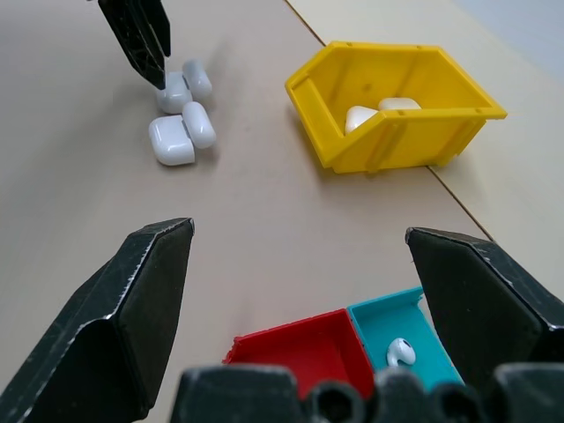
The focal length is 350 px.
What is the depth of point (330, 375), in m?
0.204
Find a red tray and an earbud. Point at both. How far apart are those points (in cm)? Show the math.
Red tray: at (320, 347), depth ≈ 21.4 cm
Earbud: at (400, 352), depth ≈ 21.2 cm
Offset across the image ≈ 4.9 cm
Depth offset = 21.4 - 21.2 = 0.2 cm
Distance = √(offset across the image² + depth offset²) = √(4.9² + 0.2²) = 4.9 cm
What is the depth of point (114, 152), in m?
0.288
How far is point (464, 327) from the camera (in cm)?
7.3
